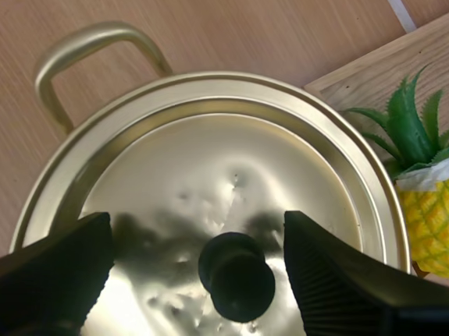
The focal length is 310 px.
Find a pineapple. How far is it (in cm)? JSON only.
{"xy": [436, 192], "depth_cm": 17.3}
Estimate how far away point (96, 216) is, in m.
0.105
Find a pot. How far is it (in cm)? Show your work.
Position in the image: (199, 156)
Endpoints: (38, 178), (389, 179)
Apparent size = √((389 − 38)² + (179 − 178)²) = 351 px
True size ≈ 15.2 cm
Depth = focal length × true size / apparent size = 310 × 15.2 / 351 = 13.4 cm
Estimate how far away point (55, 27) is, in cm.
19.7
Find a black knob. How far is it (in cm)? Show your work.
Position in the image: (236, 275)
Endpoints: (208, 291), (265, 262)
Apparent size = √((265 − 208)² + (291 − 262)²) = 64 px
True size ≈ 2.2 cm
Depth = focal length × true size / apparent size = 310 × 2.2 / 64 = 10.7 cm
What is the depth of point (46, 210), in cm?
11.7
